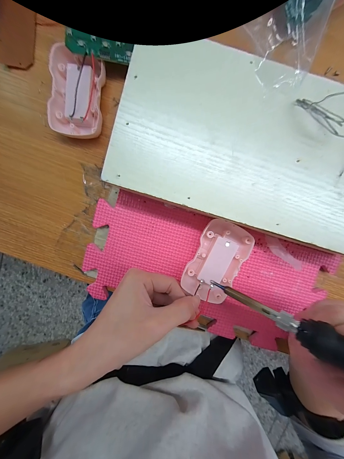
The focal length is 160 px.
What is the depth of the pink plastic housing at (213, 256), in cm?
18.4
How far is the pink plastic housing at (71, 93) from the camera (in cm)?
17.8
